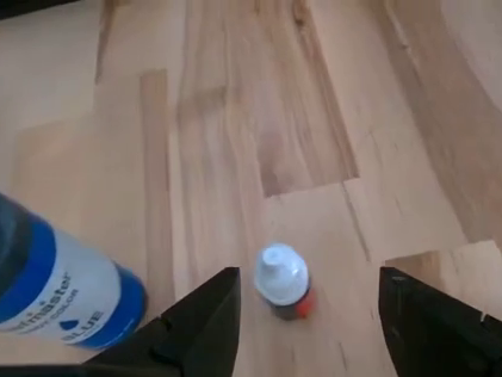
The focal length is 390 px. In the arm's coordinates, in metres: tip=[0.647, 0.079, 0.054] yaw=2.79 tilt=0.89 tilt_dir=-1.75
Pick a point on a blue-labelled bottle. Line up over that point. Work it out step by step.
Blue-labelled bottle: at (2, 280)
Where the gripper would land: (329, 321)
Offset right in the image: about -0.074 m
Offset up in the image: about -0.005 m (measured parallel to the ground, though from here the point appears above the landing spot)
Image right, in the arm's axes = (cos(yaw), sin(yaw)) = (cos(2.79), sin(2.79)) = (-0.939, 0.344)
Image up, in the arm's axes = (-sin(yaw), cos(yaw)) = (-0.344, -0.939)
Move = offset right * image right + offset up * image up = -0.074 * (-0.939, 0.344) + (-0.005) * (-0.344, -0.939) = (0.071, -0.021) m
New position = tip + move = (0.647, 0.079) + (0.071, -0.021) = (0.718, 0.058) m
Length of the move = sqrt(0.071^2 + (-0.021)^2) = 0.074 m
Lined up before moving (within 0.02 m)? 0.074 >= 0.02, so no
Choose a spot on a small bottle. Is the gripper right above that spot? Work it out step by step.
Small bottle: at (282, 283)
Where the gripper would land: (329, 321)
Offset right in the image: about -0.011 m
Offset up in the image: about 0.003 m
Image right, in the arm's axes = (cos(yaw), sin(yaw)) = (cos(2.79), sin(2.79)) = (-0.939, 0.344)
Image up, in the arm's axes = (-sin(yaw), cos(yaw)) = (-0.344, -0.939)
Move = offset right * image right + offset up * image up = -0.011 * (-0.939, 0.344) + 0.003 * (-0.344, -0.939) = (0.009, -0.007) m
New position = tip + move = (0.647, 0.079) + (0.009, -0.007) = (0.656, 0.072) m
Length of the move = sqrt(0.009^2 + (-0.007)^2) = 0.011 m
Lined up (within 0.02 m)? 0.011 < 0.02, so yes
